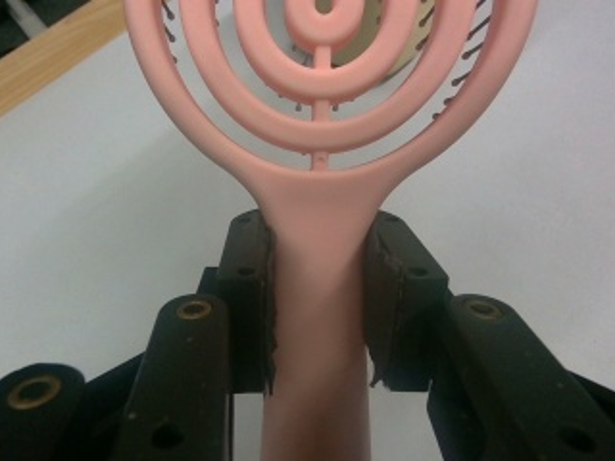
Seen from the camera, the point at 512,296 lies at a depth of 7.7 inches.
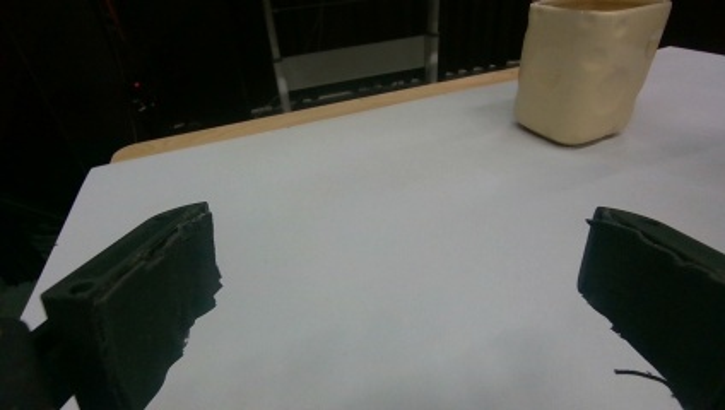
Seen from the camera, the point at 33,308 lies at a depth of 8.6 inches.
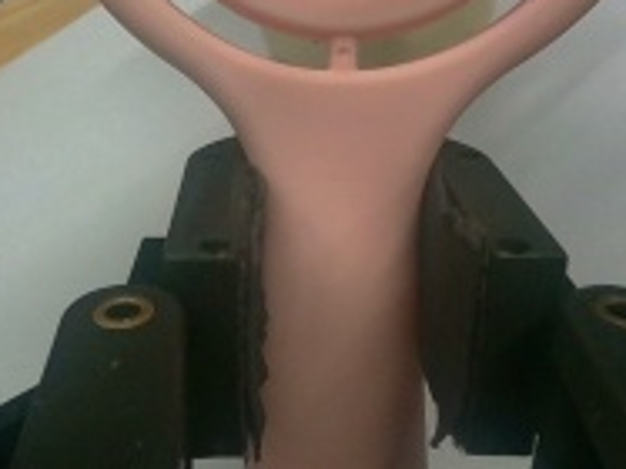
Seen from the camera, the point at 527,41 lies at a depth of 3.3 inches.
